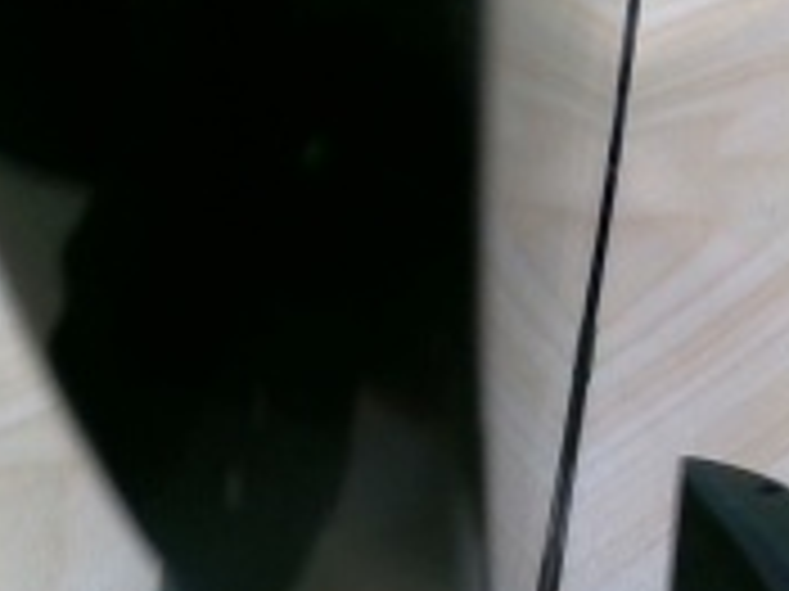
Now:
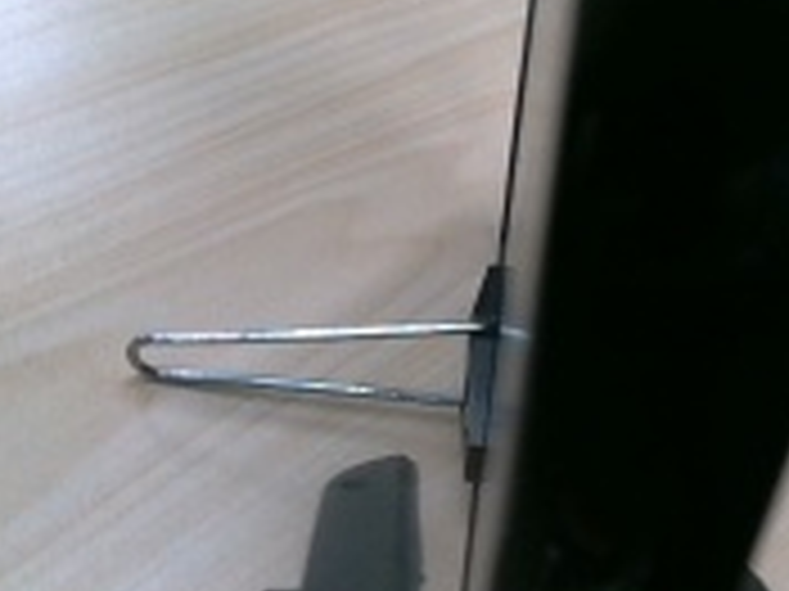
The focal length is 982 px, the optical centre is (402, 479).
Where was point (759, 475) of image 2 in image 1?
on the gripper
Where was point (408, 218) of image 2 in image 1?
[668, 196]
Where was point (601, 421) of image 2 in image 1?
on the gripper
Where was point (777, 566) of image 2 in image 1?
out of view
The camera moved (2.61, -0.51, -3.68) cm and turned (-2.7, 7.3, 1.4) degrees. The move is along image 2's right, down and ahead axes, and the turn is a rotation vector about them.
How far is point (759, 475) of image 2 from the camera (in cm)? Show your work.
In image 1: it moves with the camera, so can't triangulate
Depth ≈ 5.2 cm
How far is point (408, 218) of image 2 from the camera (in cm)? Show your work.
In image 1: (668, 196)
Lens distortion: small
With the camera's turn undone = (668, 196) rotated by (2.7, -7.3, -1.4) degrees = (533, 148)
Shift in x = 533 − 408 = 125 px
Pixels from centre = 533 − 402 = 131 px
Depth = (focal length × move right − pixels from centre × move ahead) / shift = (982 × 2.61 − 131 × (-3.68)) / 125 = (2563.02 − (-482.08)) / 125 = 3045.1 / 125 = 24.4 cm
